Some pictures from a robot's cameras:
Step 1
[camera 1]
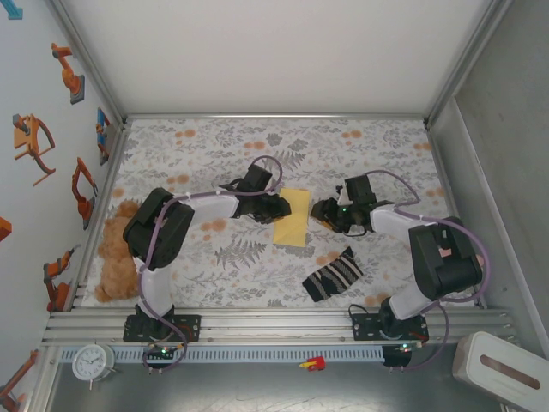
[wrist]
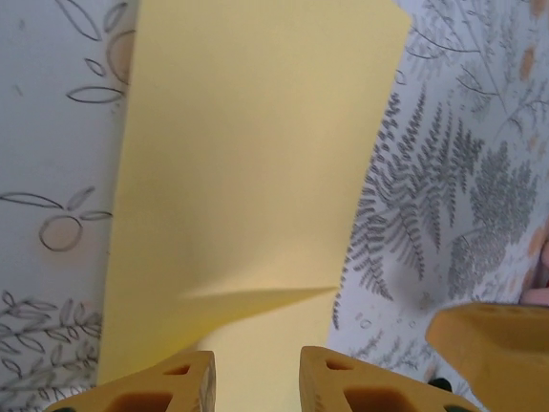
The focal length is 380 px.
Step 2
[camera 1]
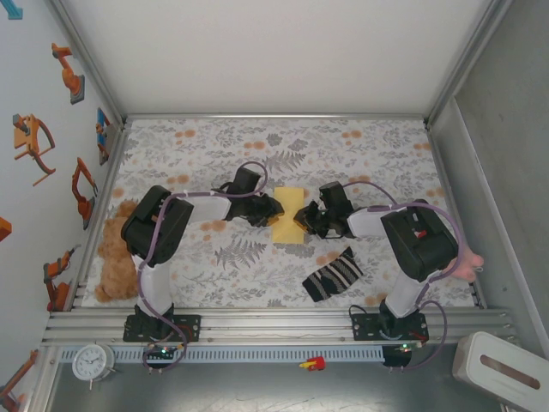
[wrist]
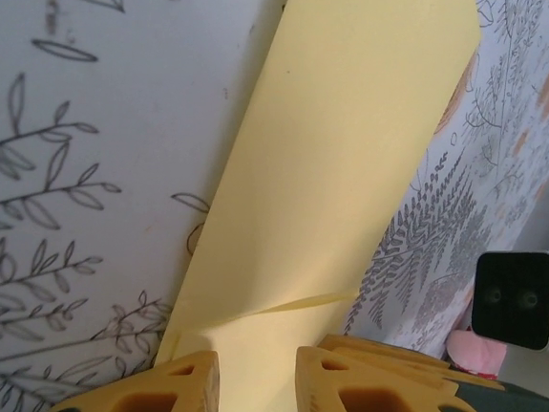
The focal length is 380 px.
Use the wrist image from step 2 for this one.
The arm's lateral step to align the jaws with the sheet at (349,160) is 2.6 centimetres right.
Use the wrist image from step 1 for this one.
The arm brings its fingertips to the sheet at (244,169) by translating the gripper 0.4 centimetres left, 4.0 centimetres up and 3.7 centimetres forward.
